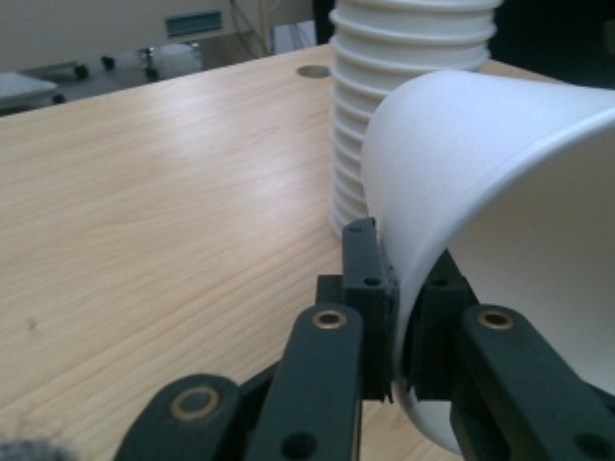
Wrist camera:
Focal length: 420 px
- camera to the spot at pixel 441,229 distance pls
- Its depth is about 2.9in.
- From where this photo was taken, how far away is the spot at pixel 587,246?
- About 5.8in from the camera.
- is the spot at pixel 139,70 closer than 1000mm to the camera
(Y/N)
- N.
